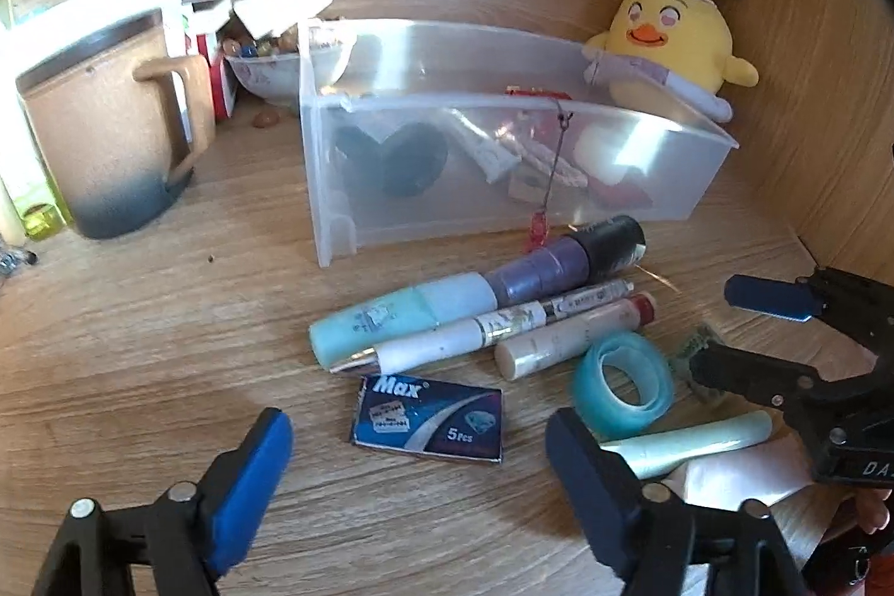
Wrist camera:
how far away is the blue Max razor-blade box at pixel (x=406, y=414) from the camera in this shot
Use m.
0.121 m.
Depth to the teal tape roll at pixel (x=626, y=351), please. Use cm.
13.6 cm.
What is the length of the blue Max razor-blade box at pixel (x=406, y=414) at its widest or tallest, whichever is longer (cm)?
4.8 cm.
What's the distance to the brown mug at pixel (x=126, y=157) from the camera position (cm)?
13.8 cm.
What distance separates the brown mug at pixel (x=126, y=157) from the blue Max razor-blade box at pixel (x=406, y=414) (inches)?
6.9 in.
